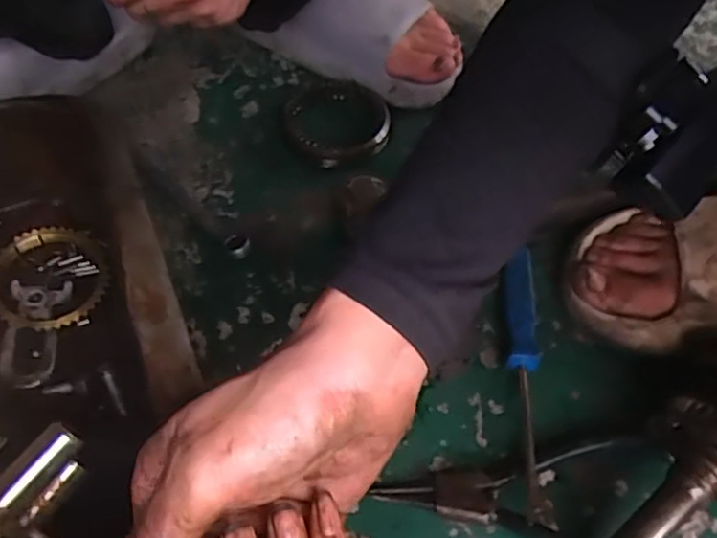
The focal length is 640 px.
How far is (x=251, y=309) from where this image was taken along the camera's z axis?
445 mm

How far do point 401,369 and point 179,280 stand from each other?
0.889 ft

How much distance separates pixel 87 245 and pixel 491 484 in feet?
1.00

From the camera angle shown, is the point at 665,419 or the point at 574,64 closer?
the point at 574,64

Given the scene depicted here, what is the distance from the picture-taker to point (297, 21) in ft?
1.82

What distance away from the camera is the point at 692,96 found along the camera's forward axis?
0.902 ft

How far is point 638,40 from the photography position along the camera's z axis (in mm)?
273

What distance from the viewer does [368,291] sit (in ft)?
0.72

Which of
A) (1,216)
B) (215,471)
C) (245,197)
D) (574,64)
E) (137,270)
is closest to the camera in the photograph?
(215,471)

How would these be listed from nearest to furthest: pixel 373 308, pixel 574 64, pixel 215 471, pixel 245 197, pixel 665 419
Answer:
1. pixel 215 471
2. pixel 373 308
3. pixel 574 64
4. pixel 665 419
5. pixel 245 197

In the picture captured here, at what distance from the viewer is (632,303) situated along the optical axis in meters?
0.42

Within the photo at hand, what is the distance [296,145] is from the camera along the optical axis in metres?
0.53

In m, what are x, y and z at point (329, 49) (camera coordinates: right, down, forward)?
(-0.025, -0.192, 0.560)

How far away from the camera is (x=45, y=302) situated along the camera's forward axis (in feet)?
1.36

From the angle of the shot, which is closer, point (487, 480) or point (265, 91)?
point (487, 480)

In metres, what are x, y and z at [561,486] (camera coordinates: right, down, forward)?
(0.119, 0.128, 0.383)

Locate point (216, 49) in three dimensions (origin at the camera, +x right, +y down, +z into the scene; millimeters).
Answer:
(-132, -205, 590)

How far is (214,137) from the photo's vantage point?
545 millimetres

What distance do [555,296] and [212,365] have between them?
237 mm

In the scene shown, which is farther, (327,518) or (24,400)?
(24,400)

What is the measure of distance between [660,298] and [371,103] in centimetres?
28.0

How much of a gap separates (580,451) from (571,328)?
93 millimetres

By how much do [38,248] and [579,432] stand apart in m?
0.37
